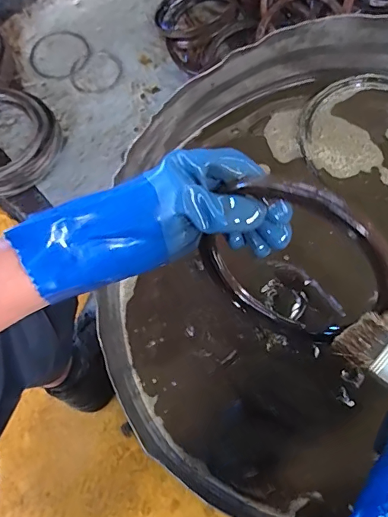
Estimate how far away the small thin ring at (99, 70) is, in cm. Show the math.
Edges: (68, 75), (123, 75)
Real size ≈ 11.6 cm
Apparent size = 123 - 68 = 55 px
Focal length ≈ 450 px
Distance from the camera = focal length * real size / apparent size = 450 * 11.6 / 55 = 94.9 cm
